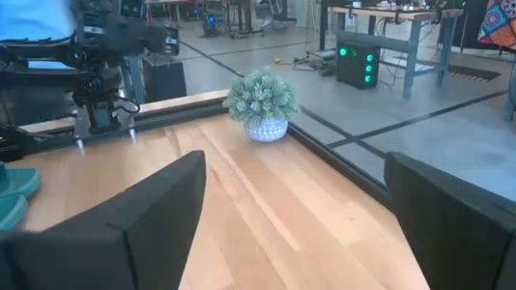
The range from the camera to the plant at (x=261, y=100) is 602mm.
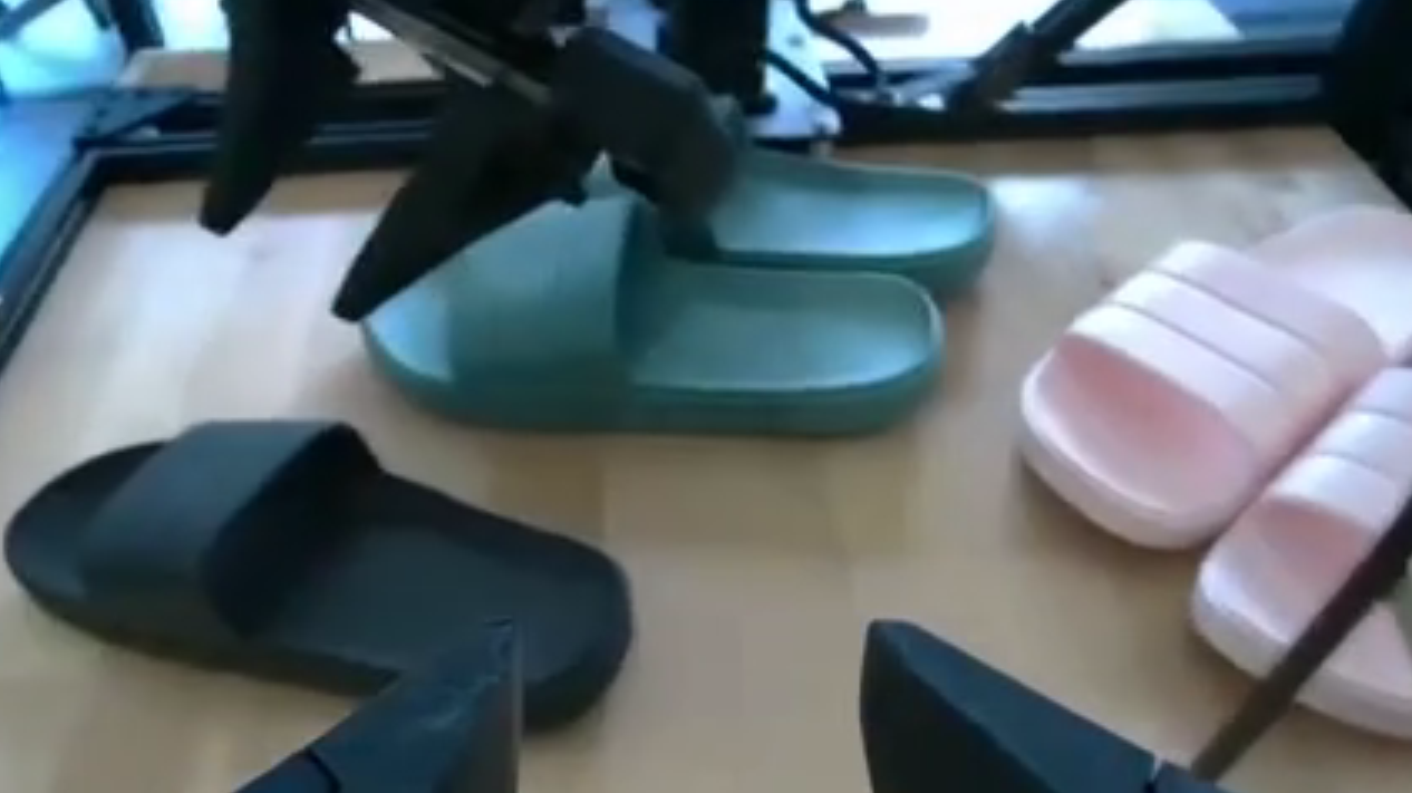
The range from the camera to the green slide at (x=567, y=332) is 447mm.
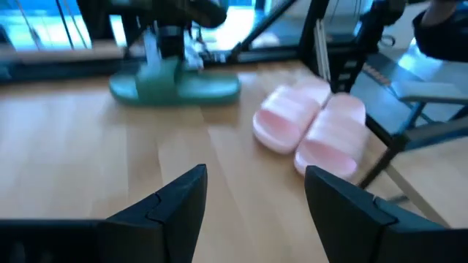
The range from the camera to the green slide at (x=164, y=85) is 451mm.
